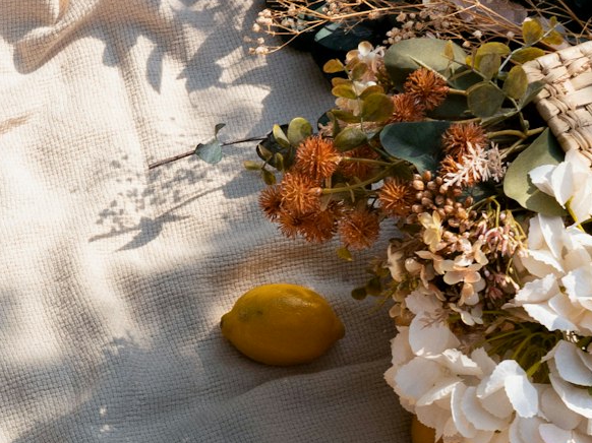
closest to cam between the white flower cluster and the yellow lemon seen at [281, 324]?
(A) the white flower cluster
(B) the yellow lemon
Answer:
(A) the white flower cluster
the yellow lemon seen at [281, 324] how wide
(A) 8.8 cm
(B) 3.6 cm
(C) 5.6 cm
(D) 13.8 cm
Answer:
(C) 5.6 cm
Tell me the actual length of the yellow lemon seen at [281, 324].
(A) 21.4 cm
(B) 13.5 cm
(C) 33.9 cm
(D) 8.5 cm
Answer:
(D) 8.5 cm
